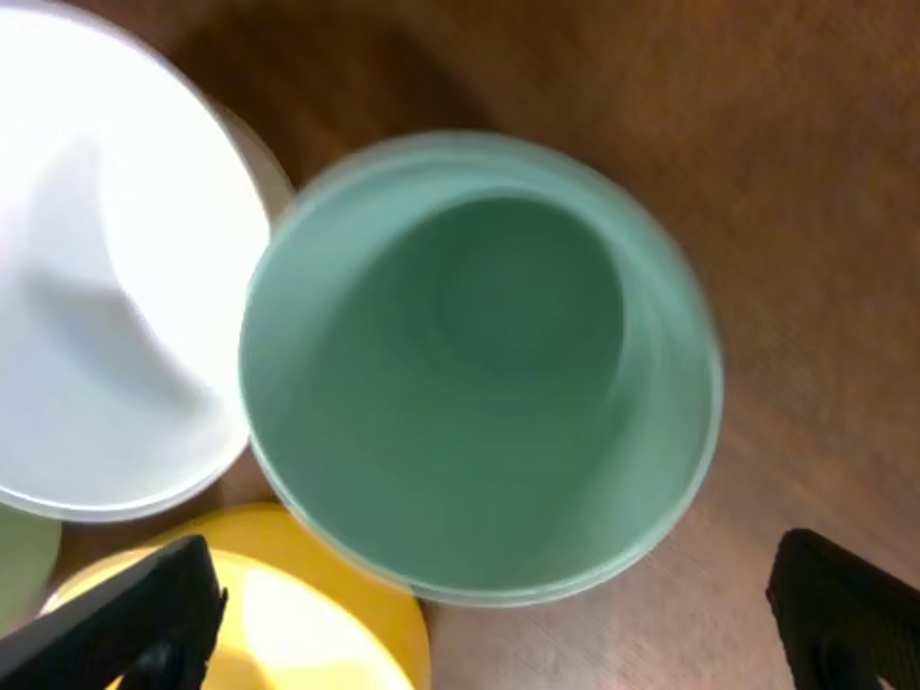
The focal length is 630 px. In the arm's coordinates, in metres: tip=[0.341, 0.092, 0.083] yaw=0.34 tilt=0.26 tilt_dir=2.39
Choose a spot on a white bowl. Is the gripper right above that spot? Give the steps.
White bowl: pixel (81, 229)
Spot straight below the gripper: (522, 458)
Offset right in the image ≈ -0.141 m
Offset up in the image ≈ 0.047 m
Image right, in the arm's axes = (cos(yaw), sin(yaw)) = (cos(0.34), sin(0.34)) = (0.943, 0.333)
Image up, in the arm's axes = (-sin(yaw), cos(yaw)) = (-0.333, 0.943)
Move = offset right * image right + offset up * image up = -0.141 * (0.943, 0.333) + 0.047 * (-0.333, 0.943) = (-0.149, -0.003) m
Goal = tip + move = (0.341, 0.092) + (-0.149, -0.003) = (0.192, 0.089) m
Length of the move = sqrt((-0.149)^2 + (-0.003)^2) = 0.149 m
Lined up (within 0.02 m)? 0.149 >= 0.02, so no
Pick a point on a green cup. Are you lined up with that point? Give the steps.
Green cup: pixel (482, 357)
Spot straight below the gripper: (522, 458)
Offset right in the image ≈ -0.015 m
Offset up in the image ≈ 0.011 m
Image right, in the arm's axes = (cos(yaw), sin(yaw)) = (cos(0.34), sin(0.34)) = (0.943, 0.333)
Image up, in the arm's axes = (-sin(yaw), cos(yaw)) = (-0.333, 0.943)
Move = offset right * image right + offset up * image up = -0.015 * (0.943, 0.333) + 0.011 * (-0.333, 0.943) = (-0.018, 0.005) m
Goal = tip + move = (0.341, 0.092) + (-0.018, 0.005) = (0.323, 0.097) m
Length of the move = sqrt((-0.018)^2 + 0.005^2) = 0.019 m
Lined up (within 0.02 m)? 0.019 < 0.02, so yes
